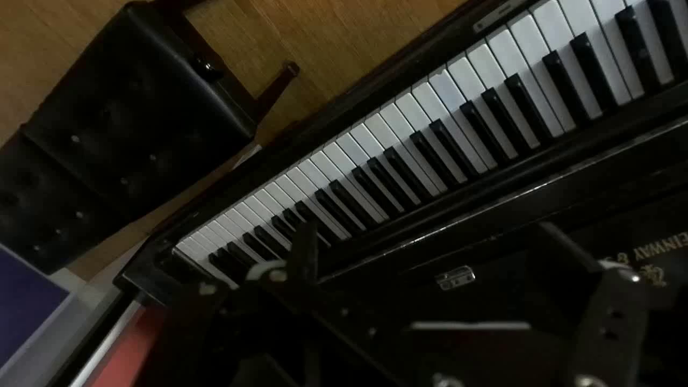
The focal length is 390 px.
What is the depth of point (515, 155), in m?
0.482
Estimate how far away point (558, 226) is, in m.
0.473
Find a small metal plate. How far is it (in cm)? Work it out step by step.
Position in the image: (459, 277)
Edges: (439, 284), (472, 271)
Span in the image = √((472 − 439)² + (284 − 271)²) = 35 px
Physical span ≈ 5.1 cm
Distance from the camera = focal length × physical span / span in the image = 390 × 5.1 / 35 = 56.8 cm
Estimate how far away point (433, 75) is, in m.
0.441
